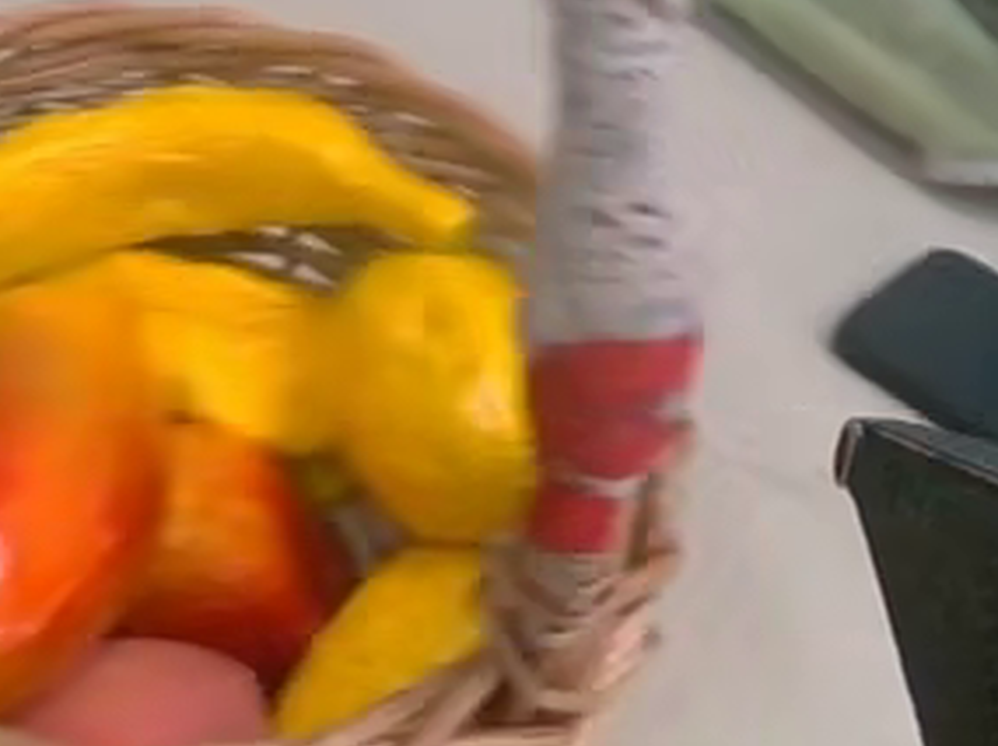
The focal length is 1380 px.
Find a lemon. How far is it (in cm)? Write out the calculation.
Location: (425, 344)
Endpoints: (413, 252), (442, 541)
Size in the image = sqrt((442 - 413)^2 + (541 - 252)^2) = 290 px
Actual size ≈ 5.9 cm
Distance from the camera = focal length * actual size / size in the image = 1380 * 5.9 / 290 = 28.1 cm
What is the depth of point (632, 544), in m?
0.18
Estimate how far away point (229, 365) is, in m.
0.28
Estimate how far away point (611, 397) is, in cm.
15.5
